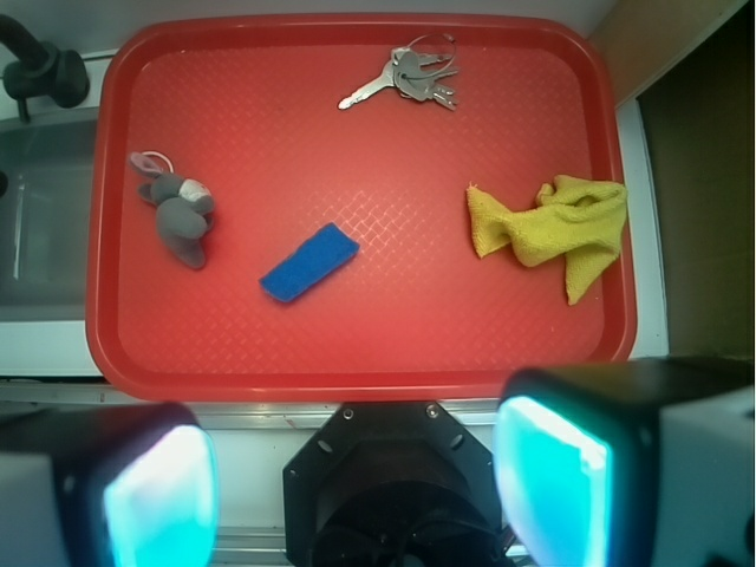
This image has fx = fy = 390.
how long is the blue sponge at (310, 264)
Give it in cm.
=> 7.1 cm
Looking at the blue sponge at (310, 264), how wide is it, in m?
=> 0.030 m
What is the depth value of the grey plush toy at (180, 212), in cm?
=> 26.6 cm
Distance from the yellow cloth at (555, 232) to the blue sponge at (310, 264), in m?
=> 0.184 m
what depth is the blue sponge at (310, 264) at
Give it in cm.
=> 29.1 cm
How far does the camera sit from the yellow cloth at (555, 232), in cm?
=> 28.5 cm
